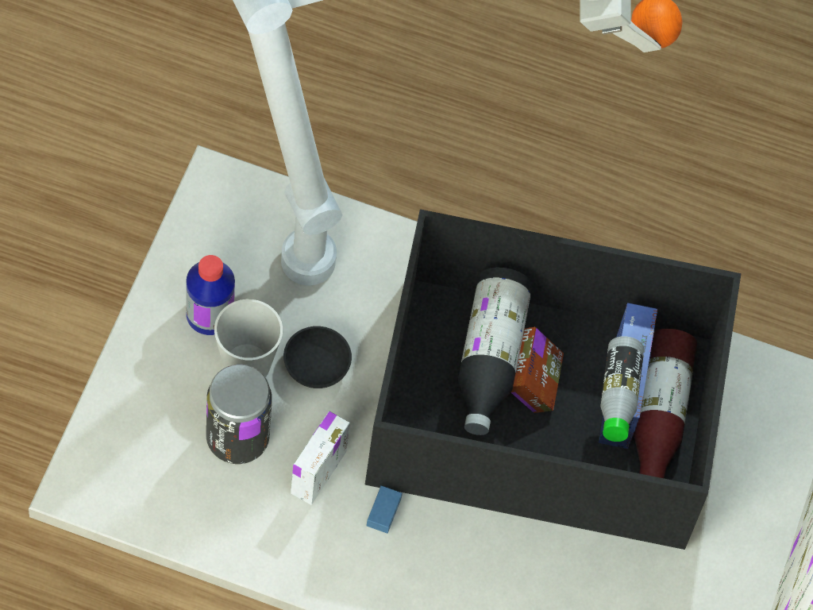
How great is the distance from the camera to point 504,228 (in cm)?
341.0

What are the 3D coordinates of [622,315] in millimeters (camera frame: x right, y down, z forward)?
(273, 14, 3537)

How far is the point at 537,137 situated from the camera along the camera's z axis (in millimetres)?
4503

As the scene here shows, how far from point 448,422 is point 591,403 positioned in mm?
183

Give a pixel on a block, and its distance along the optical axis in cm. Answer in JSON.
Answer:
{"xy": [384, 509], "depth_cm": 338.9}

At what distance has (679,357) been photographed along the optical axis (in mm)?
3467

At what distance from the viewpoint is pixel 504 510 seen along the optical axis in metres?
3.41

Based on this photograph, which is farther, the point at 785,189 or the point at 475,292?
the point at 785,189

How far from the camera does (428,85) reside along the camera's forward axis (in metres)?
4.53

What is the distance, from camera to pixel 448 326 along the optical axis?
3.53 m

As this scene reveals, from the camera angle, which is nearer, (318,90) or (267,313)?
(267,313)

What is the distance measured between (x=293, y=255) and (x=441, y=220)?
0.22 metres

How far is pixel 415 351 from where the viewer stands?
351.1 centimetres

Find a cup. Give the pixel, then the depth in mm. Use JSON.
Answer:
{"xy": [248, 334], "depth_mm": 3480}

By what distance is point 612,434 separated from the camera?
3326 mm

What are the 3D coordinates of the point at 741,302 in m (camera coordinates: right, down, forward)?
(0.526, -0.004, 4.389)

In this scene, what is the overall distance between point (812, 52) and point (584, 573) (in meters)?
1.50

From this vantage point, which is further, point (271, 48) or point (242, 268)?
point (242, 268)

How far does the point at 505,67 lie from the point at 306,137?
1367 mm
